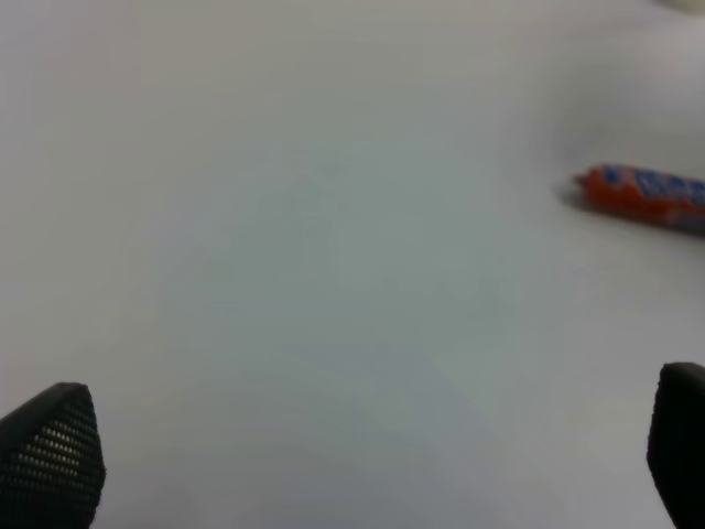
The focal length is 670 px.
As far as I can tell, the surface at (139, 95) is 0.48 metres from the camera.
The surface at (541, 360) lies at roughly 0.37 metres from the camera.
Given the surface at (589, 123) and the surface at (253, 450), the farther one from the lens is the surface at (589, 123).
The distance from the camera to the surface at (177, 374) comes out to 0.37 metres.
